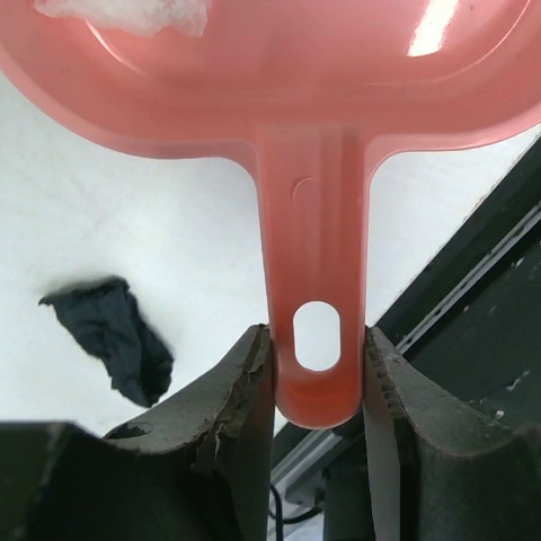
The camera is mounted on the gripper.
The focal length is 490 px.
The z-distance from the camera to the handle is 11.4 cm.
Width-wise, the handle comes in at 2.5 cm.
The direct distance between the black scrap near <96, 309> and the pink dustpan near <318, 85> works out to 19.1 cm.
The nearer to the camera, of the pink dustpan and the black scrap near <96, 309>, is the pink dustpan.
